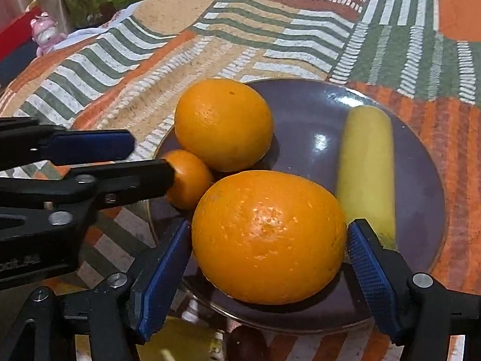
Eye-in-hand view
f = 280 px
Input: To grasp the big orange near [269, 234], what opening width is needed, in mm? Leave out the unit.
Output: 60
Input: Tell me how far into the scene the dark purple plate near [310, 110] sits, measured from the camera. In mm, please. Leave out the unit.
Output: 221
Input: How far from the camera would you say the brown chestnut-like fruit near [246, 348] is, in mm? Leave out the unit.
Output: 113
